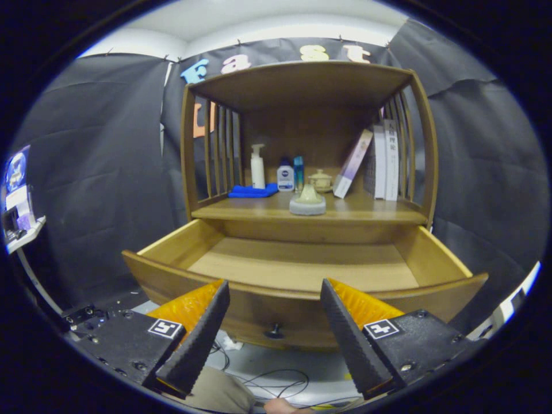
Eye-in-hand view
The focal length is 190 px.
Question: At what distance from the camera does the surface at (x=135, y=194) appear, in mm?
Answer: 881 mm

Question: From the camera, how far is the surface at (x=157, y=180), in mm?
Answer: 1005 mm

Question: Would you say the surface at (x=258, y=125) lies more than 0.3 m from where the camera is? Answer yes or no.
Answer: yes

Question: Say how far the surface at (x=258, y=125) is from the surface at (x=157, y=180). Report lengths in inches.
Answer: 31.5 in

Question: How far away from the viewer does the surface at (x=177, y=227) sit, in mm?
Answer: 1156 mm

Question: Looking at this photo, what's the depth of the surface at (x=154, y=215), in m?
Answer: 1.006 m

